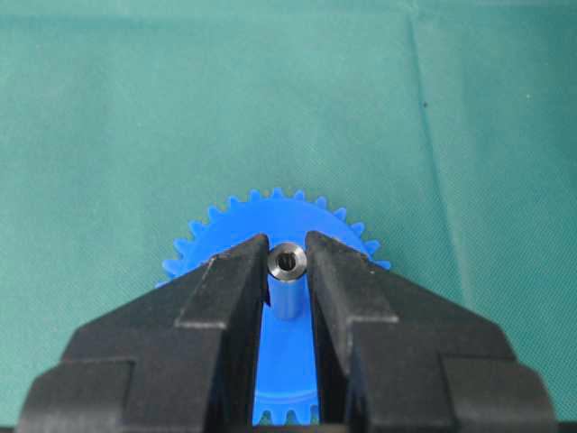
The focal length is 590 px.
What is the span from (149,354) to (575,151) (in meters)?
0.219

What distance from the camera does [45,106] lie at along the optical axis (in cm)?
24.1

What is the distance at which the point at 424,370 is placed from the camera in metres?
0.078

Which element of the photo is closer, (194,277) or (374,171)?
(194,277)

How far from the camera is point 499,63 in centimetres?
25.3

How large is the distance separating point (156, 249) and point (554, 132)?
0.170 m

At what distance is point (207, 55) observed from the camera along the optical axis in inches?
9.84

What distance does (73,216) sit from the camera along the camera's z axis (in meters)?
0.228

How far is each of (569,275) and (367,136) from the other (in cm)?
9.6

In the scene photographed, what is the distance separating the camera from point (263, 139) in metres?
0.240

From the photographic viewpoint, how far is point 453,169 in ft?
0.782

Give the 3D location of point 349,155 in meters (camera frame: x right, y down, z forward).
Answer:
(0.026, -0.028, 0.239)

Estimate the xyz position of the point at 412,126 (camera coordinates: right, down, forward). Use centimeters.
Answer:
(5.3, -4.1, 24.3)

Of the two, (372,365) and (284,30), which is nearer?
(372,365)

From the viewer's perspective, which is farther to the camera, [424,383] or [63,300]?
[63,300]

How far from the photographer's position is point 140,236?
0.226 meters

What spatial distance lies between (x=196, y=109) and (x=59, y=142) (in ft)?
0.187

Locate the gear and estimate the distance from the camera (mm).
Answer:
(270, 215), 203 mm
